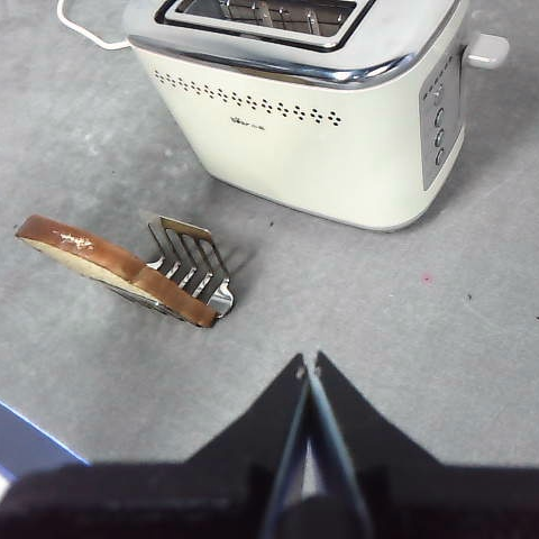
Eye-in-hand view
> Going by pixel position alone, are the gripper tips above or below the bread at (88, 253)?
Below
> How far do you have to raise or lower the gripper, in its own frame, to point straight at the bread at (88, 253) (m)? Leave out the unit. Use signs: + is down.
0.035
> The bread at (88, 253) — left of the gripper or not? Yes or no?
Yes
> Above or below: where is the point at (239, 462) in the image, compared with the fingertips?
Below
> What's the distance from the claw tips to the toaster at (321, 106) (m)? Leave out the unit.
0.245
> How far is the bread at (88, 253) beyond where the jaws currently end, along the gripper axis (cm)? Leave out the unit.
19.9
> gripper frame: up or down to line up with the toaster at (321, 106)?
up
